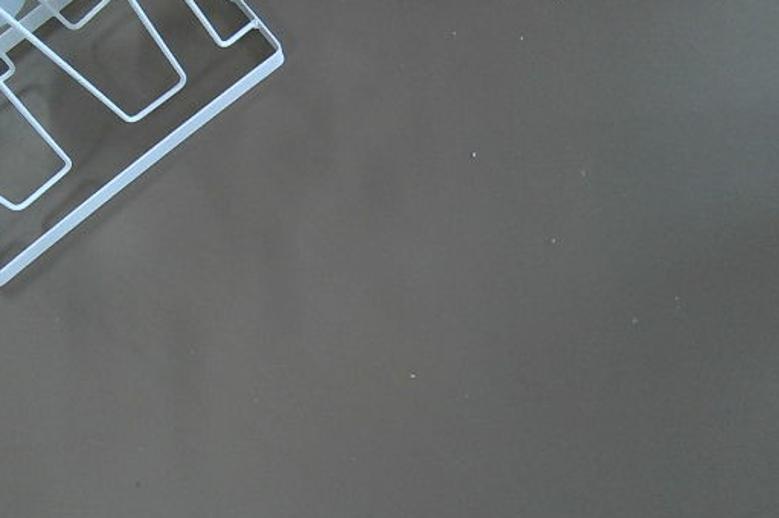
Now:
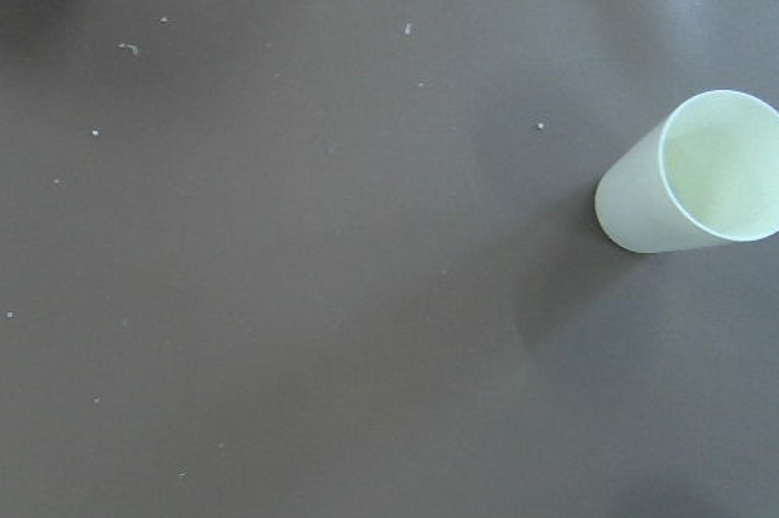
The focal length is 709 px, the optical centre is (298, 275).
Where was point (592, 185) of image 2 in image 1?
out of view
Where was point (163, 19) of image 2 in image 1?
out of view
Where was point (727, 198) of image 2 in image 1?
out of view
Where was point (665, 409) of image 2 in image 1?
out of view
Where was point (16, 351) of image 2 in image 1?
[459, 191]
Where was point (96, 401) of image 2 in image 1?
[530, 245]
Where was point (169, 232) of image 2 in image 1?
[613, 98]
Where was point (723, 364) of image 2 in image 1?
out of view
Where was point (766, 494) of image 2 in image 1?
out of view
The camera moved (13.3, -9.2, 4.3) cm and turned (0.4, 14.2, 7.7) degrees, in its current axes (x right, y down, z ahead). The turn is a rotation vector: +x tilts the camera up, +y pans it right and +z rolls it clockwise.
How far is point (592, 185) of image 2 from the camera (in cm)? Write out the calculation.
In image 1: out of view, so can't triangulate
Estimated depth ~ 42.7 cm
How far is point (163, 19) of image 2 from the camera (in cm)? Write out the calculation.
In image 1: out of view, so can't triangulate
Estimated depth ~ 42.2 cm
